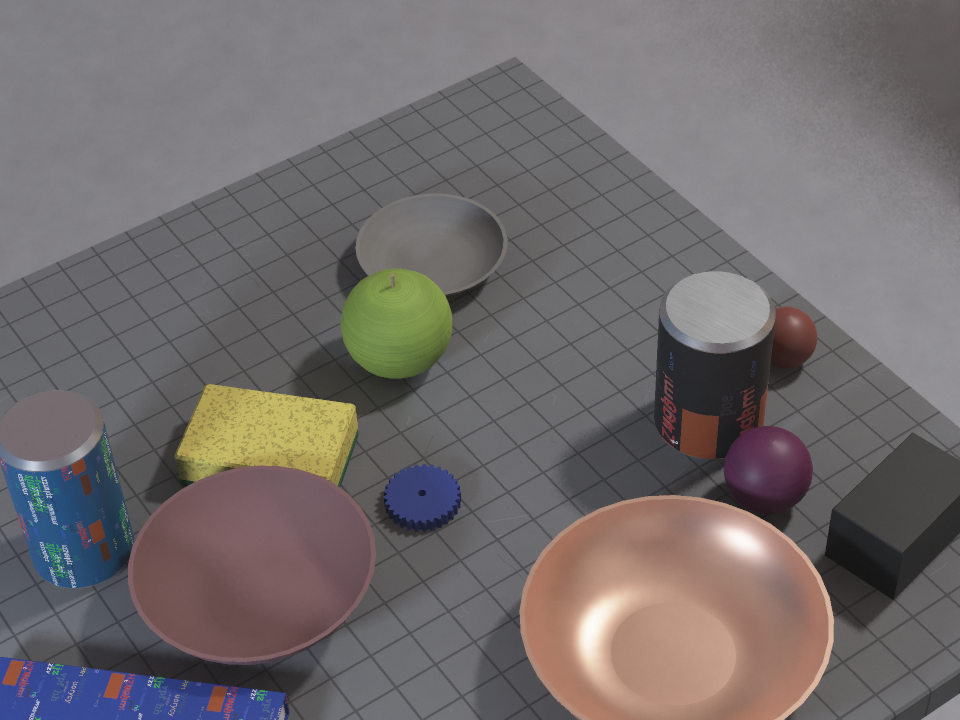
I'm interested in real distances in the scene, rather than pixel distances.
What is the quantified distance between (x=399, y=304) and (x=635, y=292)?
196 mm

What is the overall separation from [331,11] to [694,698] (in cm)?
197.1

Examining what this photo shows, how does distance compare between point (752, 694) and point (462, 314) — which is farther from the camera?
point (462, 314)

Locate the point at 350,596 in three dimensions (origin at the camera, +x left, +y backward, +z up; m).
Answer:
(0.080, -1.165, -0.146)

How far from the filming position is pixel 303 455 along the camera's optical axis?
4.057 ft

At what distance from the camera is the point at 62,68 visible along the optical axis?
284.0cm

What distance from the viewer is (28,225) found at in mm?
2593

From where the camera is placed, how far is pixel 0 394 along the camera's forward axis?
1.326m

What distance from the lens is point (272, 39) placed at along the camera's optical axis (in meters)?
2.873

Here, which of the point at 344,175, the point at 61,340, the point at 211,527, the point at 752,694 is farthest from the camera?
the point at 344,175

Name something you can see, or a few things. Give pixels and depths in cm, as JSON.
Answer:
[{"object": "ball", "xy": [768, 469], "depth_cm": 118.9}, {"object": "box", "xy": [898, 517], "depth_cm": 116.2}]

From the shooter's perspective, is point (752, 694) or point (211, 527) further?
point (211, 527)

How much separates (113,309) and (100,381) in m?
0.073

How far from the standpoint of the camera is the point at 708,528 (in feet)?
3.894

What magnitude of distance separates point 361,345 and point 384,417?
0.053m

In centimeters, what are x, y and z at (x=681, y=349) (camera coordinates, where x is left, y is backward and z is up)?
(-12.7, -119.6, 0.7)

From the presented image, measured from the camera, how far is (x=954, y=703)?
200.7 cm

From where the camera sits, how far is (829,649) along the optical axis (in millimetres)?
1102
